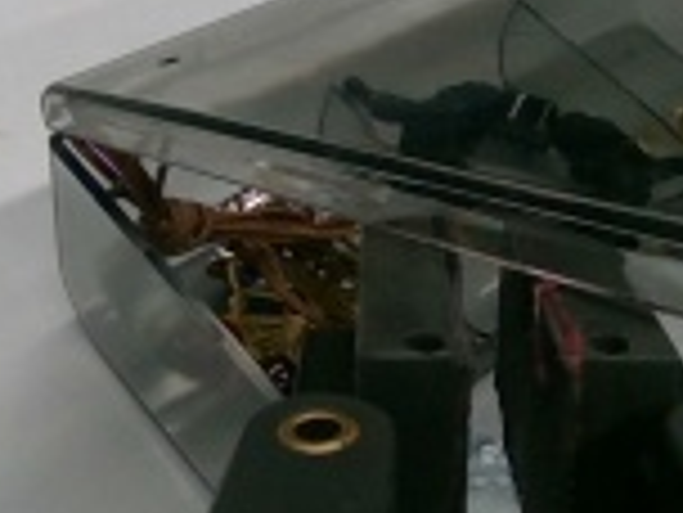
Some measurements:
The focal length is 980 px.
Is the point at (667, 299) further away from the camera than the point at (186, 510)? Answer yes or no. -> no
Determine whether the point at (65, 497) is positioned at a distance of less than 35 centimetres from the camera. Answer yes or no. -> yes
Give me the depth of the point at (74, 15). (in cm) Roughly is fine. Spell it out. -> twenty-three centimetres
Camera distance of the point at (599, 317) (cm)? Roughly is fine. Spell it out. -> eight centimetres
Estimate the distance between the camera and the point at (429, 429). (in cm) Roughly is fine. Spell it out. -> eight centimetres
Using depth, how far is the point at (186, 510) from the point at (599, 317) (cm)? Roughly is fine. Spell it out. -> ten centimetres
Estimate how far from the lens the point at (65, 231) is. (in cm) Roughly is fine. Spell it out. -> sixteen centimetres
